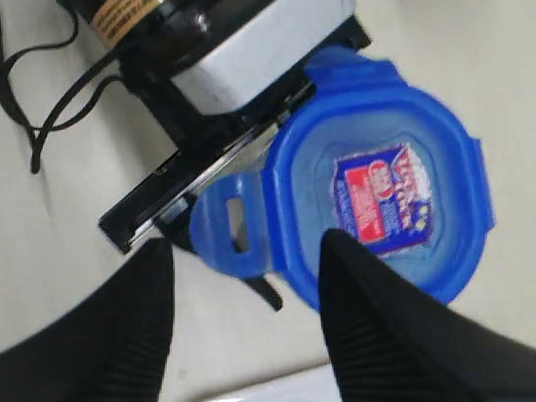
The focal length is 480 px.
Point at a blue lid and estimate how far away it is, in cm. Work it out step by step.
Location: (375, 162)
Endpoints: (274, 142), (458, 292)
Apparent size = sqrt((458 - 274)^2 + (292 - 142)^2) = 237 px
True size ≈ 8.3 cm
Depth = focal length * true size / apparent size = 480 * 8.3 / 237 = 16.8 cm
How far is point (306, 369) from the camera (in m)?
0.333
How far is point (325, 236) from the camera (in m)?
0.113
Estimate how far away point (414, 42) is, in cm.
38.1
